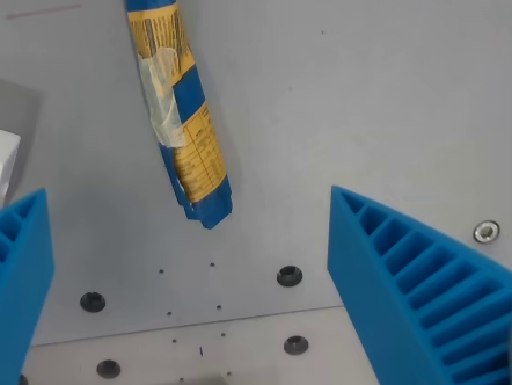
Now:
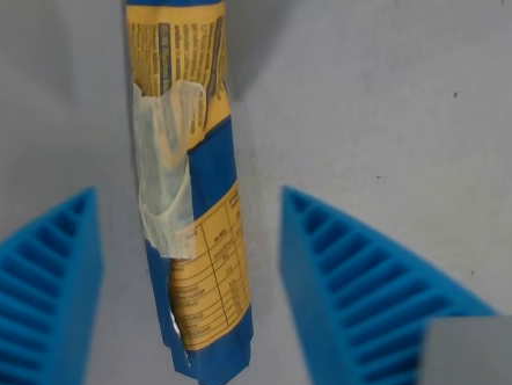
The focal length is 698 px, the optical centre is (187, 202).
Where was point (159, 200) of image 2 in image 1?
[160, 115]
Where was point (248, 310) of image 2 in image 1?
[225, 177]
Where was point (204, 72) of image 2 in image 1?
[173, 41]
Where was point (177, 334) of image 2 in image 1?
[184, 193]
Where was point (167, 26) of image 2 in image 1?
[149, 20]
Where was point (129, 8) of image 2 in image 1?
[128, 14]
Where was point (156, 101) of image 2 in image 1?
[150, 60]
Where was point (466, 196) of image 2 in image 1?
[343, 92]
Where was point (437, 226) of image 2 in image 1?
[330, 113]
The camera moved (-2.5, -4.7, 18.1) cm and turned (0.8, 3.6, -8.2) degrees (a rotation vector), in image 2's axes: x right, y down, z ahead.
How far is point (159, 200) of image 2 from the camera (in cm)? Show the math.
Same point in image 1: (160, 115)
Lens distortion: small
Without the rotation = (160, 115) rotated by (-0.8, -3.6, 8.2) degrees = (128, 118)
Parallax in y = 118 - 200 = -82 px
Pixels from centre = 118 - 202 = -84 px
Depth = (focal length × move down - pixels from centre × move ahead) / parallax = (698 × (-4.7) - (-84) × 18.1) / (-82) = (-3280.6 - (-1520.4)) / (-82) = -1760.2 / (-82) = 21.5 cm
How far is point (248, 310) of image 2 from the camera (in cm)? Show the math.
Same point in image 1: (225, 177)
Lens distortion: small
Without the rotation = (225, 177) rotated by (-0.8, -3.6, 8.2) degrees = (184, 189)
Parallax in y = 189 - 310 = -121 px
Pixels from centre = 189 - 202 = -13 px
Depth = (focal length × move down - pixels from centre × move ahead) / parallax = (698 × (-4.7) - (-13) × 18.1) / (-121) = (-3280.6 - (-235.3)) / (-121) = -3045.3 / (-121) = 25.2 cm
